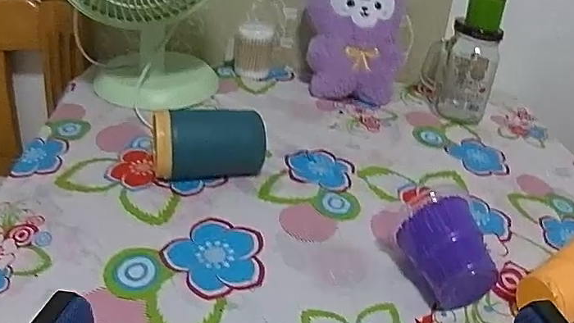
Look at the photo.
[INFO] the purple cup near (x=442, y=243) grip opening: 2.3 inches
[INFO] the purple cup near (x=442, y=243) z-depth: 14.7 inches
